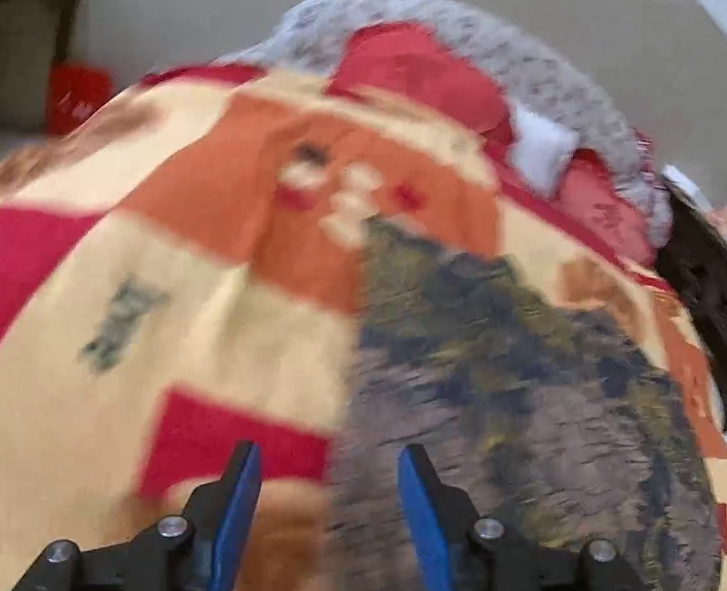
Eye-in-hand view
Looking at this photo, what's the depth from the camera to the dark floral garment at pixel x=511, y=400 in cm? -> 23.0
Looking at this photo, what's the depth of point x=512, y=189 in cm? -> 47.5
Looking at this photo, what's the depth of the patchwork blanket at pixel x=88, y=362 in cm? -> 13.7
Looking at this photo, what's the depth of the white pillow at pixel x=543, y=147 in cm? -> 87.0
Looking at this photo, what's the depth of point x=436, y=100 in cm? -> 74.7
